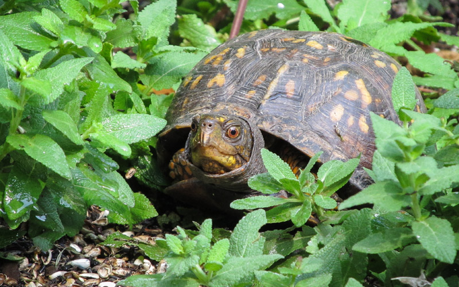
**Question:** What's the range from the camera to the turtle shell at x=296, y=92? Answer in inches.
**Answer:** 15.4 inches

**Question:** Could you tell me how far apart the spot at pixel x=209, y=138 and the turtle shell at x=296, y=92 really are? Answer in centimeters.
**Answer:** 5.9 centimeters

